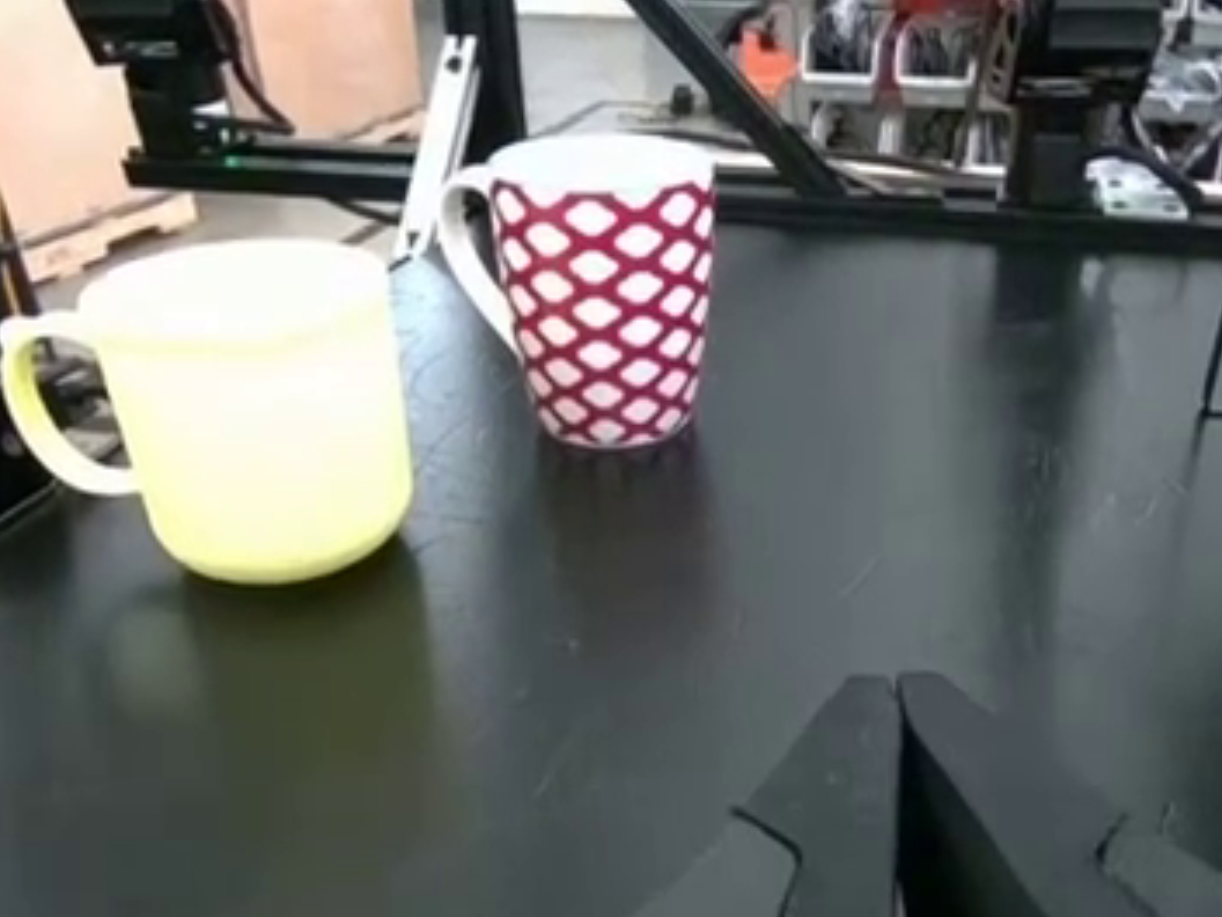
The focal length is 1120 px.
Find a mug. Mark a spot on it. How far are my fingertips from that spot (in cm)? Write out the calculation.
Where the fingertips would meet: at (887, 714), depth ≈ 10.9 cm
Mug: at (237, 331), depth ≈ 31.7 cm
Ahead = object depth − fingertip depth = 31.7 − 10.9 = 20.8 cm
Right of the fingertips ≈ -16.4 cm
Down from the fingertips ≈ -7.3 cm
Distance = √(ahead² + right² + down²) = √(20.8² + (-16.4)² + (-7.3)²) = 27.5 cm
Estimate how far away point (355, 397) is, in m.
0.344
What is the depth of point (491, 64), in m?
0.721
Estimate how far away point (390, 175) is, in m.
0.791
